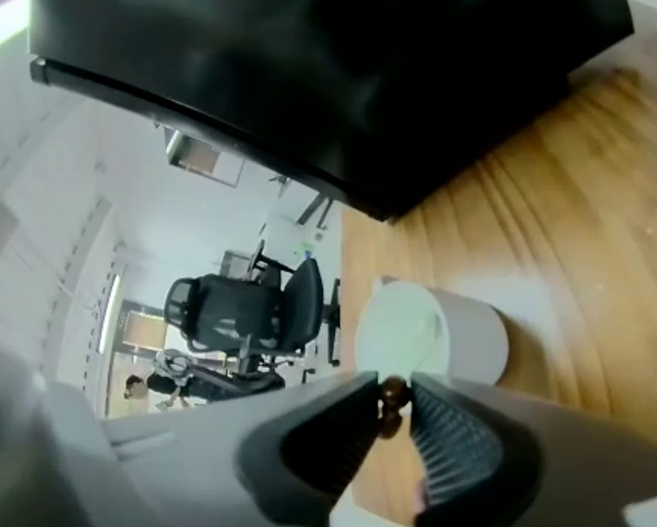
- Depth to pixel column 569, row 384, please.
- 8.9 centimetres
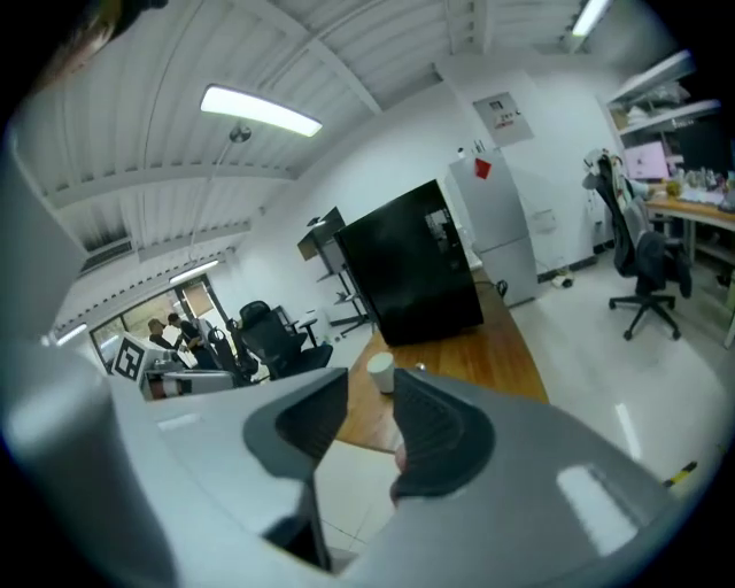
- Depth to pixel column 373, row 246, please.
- 53.7 centimetres
